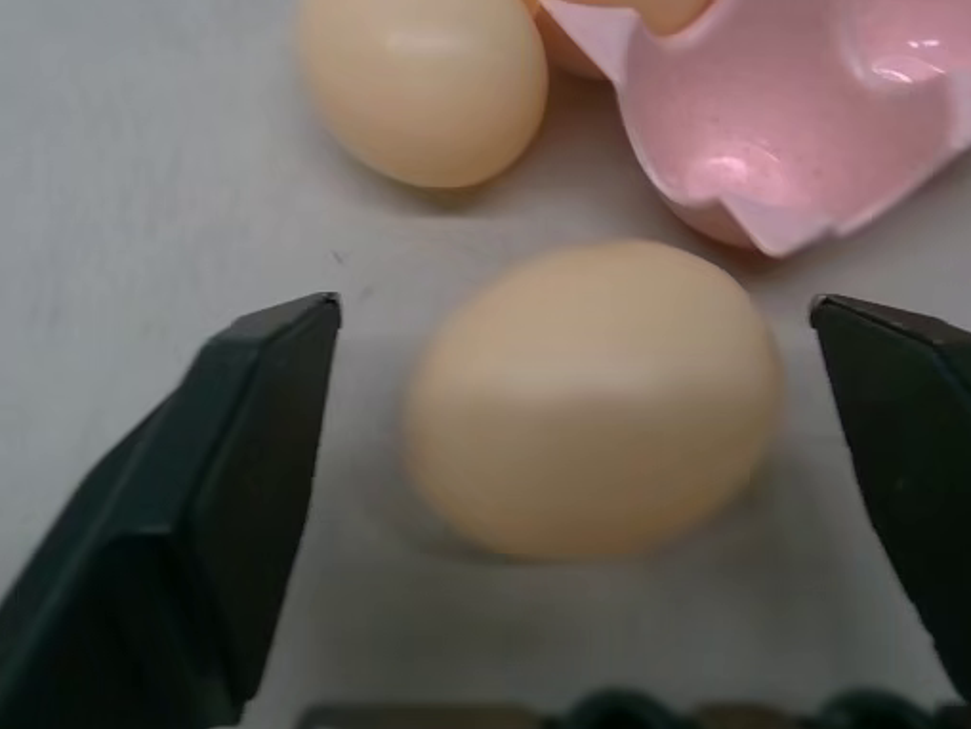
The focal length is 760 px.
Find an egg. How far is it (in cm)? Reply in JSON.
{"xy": [592, 407], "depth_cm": 8.6}
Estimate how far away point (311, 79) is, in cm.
12.9
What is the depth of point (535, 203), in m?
0.141
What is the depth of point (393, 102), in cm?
11.9
